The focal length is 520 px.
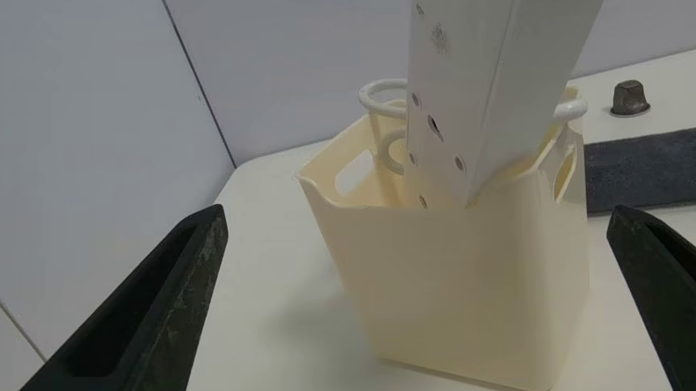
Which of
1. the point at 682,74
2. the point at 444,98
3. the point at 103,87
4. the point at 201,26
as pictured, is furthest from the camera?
the point at 201,26

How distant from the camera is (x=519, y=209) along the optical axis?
0.21 meters

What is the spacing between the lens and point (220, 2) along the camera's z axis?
617 millimetres

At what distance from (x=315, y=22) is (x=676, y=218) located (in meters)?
0.44

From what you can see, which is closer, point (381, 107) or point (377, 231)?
point (377, 231)

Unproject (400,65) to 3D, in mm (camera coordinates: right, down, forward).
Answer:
(64, -154, 636)

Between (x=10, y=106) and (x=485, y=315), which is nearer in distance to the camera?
(x=485, y=315)

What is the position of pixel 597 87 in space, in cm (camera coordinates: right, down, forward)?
(27.9, -12.0, 57.7)

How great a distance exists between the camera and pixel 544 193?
21.4 cm

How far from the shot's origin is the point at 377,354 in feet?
0.98

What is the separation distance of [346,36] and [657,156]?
1.254 ft

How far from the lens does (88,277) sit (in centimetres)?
39.5

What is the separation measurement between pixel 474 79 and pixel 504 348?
151 millimetres

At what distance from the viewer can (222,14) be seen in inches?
24.55

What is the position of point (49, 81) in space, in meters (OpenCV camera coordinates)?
(-0.223, -0.085, 0.406)

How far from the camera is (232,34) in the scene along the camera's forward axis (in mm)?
634

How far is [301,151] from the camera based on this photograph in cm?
67.9

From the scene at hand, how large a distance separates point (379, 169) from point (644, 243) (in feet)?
0.69

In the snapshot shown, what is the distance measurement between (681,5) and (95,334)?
0.69 metres

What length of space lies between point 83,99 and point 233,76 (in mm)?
240

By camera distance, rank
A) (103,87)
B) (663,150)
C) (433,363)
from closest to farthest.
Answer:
(433,363) → (663,150) → (103,87)

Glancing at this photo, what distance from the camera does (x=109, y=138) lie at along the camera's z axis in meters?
0.46

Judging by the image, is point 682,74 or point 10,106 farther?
point 682,74
